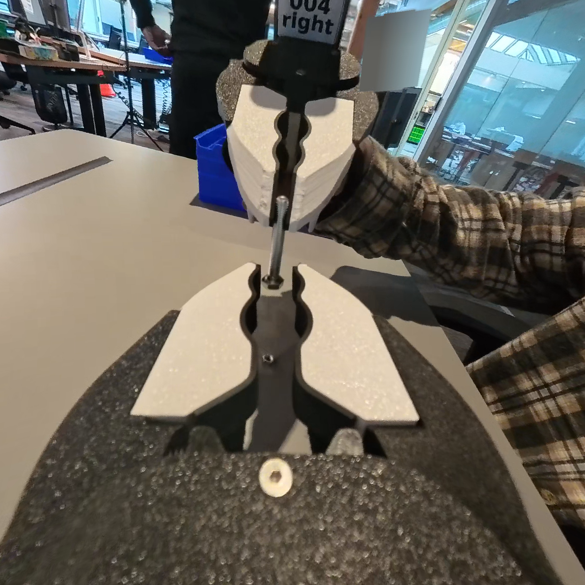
Looking through the camera, the spot at pixel column 441, row 384 is about 0.074 meters away.
The distance from the camera to the spot at pixel column 269, row 344 is 0.268 meters.
In the real scene, the spot at pixel column 441, row 384 and the spot at pixel column 412, row 123 are separated by 5.356 meters, point to point.
The depth at the spot at pixel column 48, row 222 is 0.325 meters.
In camera coordinates, the spot at pixel column 416, row 168 has a depth of 0.292 meters.
